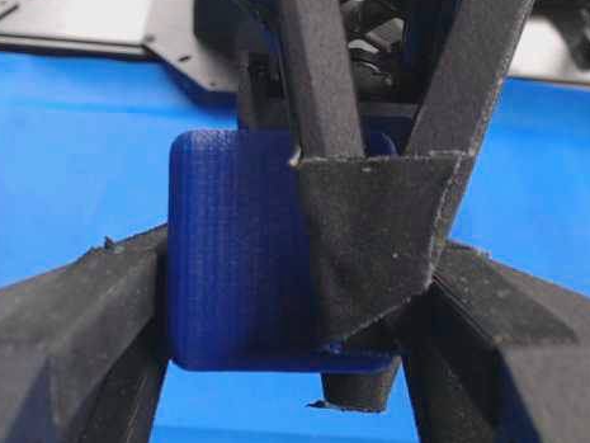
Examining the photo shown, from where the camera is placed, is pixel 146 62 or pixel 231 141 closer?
pixel 231 141

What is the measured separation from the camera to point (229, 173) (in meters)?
0.145

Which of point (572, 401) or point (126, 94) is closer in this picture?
point (572, 401)

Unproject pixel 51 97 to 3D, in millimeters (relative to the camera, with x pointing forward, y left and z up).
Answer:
(615, 187, 96)

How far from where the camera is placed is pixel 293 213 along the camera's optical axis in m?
0.145

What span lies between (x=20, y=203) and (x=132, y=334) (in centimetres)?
44.7

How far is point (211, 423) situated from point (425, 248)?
1.148 feet

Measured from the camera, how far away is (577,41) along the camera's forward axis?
2.460 ft

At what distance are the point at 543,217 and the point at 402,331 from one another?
0.465m

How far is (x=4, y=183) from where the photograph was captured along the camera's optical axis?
0.549m

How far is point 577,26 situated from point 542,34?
0.044 meters

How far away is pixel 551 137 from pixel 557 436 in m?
0.601

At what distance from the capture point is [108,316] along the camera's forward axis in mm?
109

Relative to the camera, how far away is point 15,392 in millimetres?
76

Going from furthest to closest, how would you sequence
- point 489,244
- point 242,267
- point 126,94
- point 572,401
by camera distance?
point 126,94, point 489,244, point 242,267, point 572,401

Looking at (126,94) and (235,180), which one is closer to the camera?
(235,180)

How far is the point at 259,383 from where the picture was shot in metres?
0.457

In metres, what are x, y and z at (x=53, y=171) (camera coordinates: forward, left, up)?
(0.561, 0.169, 0.035)

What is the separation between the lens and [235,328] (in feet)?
0.464

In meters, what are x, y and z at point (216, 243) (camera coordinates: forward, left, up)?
(0.143, 0.014, -0.004)

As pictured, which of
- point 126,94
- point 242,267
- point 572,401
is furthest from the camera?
point 126,94

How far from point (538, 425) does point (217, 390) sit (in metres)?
0.389

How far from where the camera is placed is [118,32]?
27.34 inches
